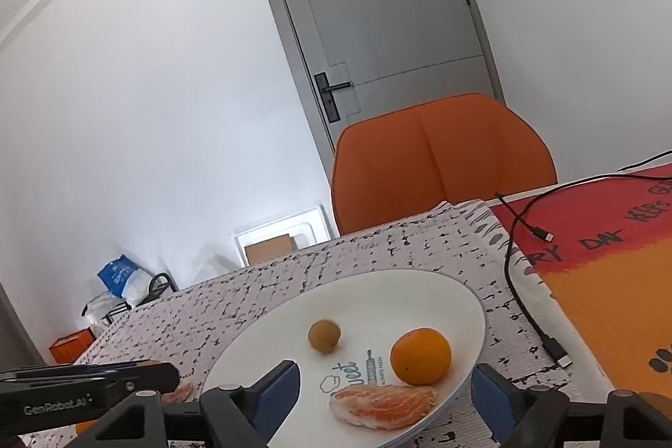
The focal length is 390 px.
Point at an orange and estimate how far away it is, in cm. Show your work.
Location: (419, 356)
Edges: (390, 356), (451, 356)
Size in the image = 451 - 390 = 61 px
True size ≈ 3.8 cm
Depth = focal length · true size / size in the image = 390 · 3.8 / 61 = 24.3 cm
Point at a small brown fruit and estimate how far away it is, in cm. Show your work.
Location: (324, 335)
Edges: (318, 350), (329, 320)
Size in the image = √((329 - 318)² + (350 - 320)²) = 32 px
True size ≈ 2.6 cm
Depth = focal length · true size / size in the image = 390 · 2.6 / 32 = 31.7 cm
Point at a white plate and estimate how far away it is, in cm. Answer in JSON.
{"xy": [373, 307], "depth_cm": 32.4}
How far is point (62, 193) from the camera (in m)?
1.624
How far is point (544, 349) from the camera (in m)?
0.236
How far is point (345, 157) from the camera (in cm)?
75.6
